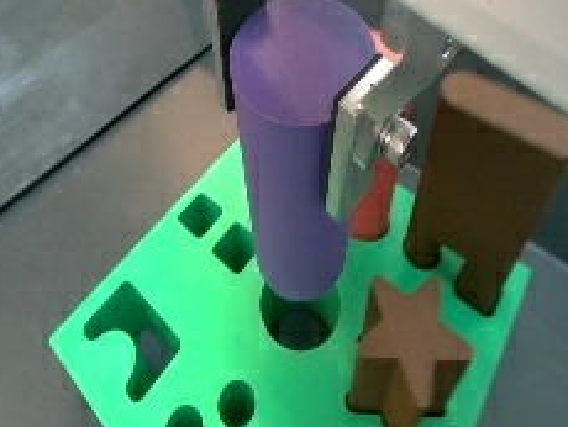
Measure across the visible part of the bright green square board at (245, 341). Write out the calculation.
Real span ≈ 24.6 cm
Endpoints: (97, 288), (475, 425)
Span in the image = sqrt((475 - 97)^2 + (425 - 288)^2) = 402 px
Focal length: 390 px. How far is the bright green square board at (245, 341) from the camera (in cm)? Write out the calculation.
Depth = focal length * real span / span in the image = 390 * 24.6 / 402 = 23.9 cm
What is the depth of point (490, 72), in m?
0.307
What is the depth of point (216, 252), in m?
0.287
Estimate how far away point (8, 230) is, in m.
0.369
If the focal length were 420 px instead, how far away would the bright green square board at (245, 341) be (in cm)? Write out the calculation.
Depth = focal length * real span / span in the image = 420 * 24.6 / 402 = 25.7 cm
